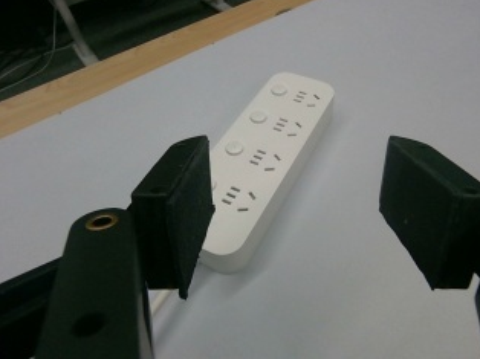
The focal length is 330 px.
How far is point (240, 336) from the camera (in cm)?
22.0
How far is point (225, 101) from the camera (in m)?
0.363
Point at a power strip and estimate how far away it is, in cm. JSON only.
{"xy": [268, 165], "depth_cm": 26.5}
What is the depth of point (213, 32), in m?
0.484
